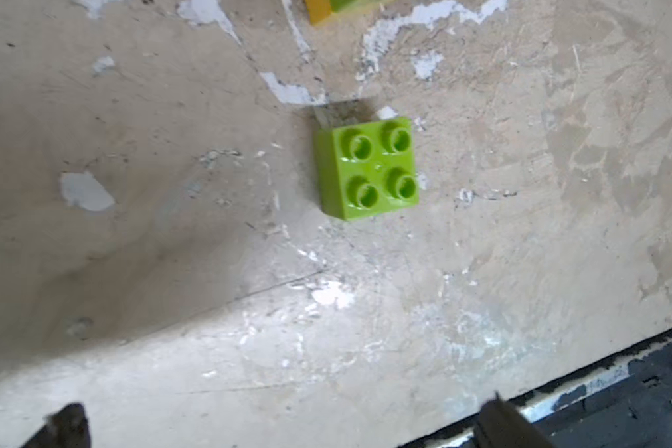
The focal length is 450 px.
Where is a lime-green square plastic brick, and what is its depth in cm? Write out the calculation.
Pixel: (360, 154)
Opposite edges: (359, 124), (374, 214)
Size in the image = √((374 − 359)² + (214 − 124)²) = 91 px
True size ≈ 3.1 cm
Depth = focal length × true size / size in the image = 450 × 3.1 / 91 = 15.3 cm
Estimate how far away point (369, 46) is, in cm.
18.1
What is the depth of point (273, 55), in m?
0.168
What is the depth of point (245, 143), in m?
0.166
